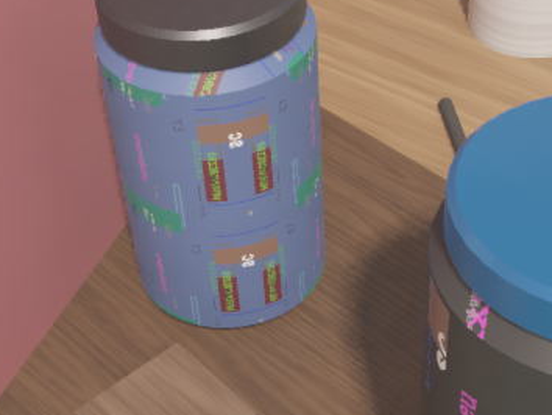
Input: Which of the spot at pixel <138, 400> and the spot at pixel <186, 325> is at the front, depth-wise?
Output: spot at pixel <138, 400>
Input: Guess how far the spot at pixel <473, 2> is from the lens. Report lengths in centimetres.
Output: 56
Input: how far the spot at pixel <50, 286> from the spot at pixel <283, 92>
Report lengths in centimetres.
Output: 13
Input: Estimate depth: the spot at pixel <50, 286>. Report lengths in centimetres.
Output: 44
Input: Estimate how far from the lens the spot at pixel <273, 164> is. Report lengths in centimetres.
Output: 39
Input: Give me the range from the camera to the spot at pixel <283, 92>. Report lengths in centimetres.
Output: 37
